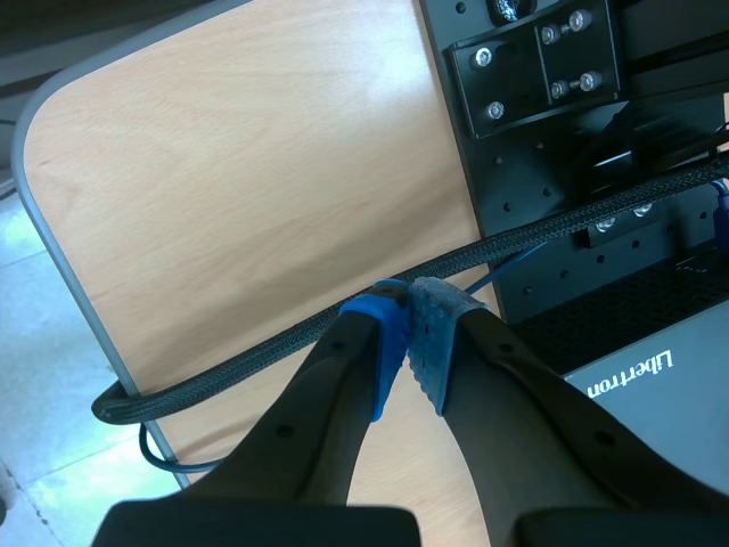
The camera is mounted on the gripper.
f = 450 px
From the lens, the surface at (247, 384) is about 284 mm away.
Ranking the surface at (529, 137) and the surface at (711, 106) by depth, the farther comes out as the surface at (529, 137).
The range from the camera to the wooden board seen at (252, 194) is 258 mm.
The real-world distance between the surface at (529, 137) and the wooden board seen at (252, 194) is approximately 175 mm.
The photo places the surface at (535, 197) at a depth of 293 mm.
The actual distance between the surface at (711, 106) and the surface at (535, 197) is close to 100 mm.
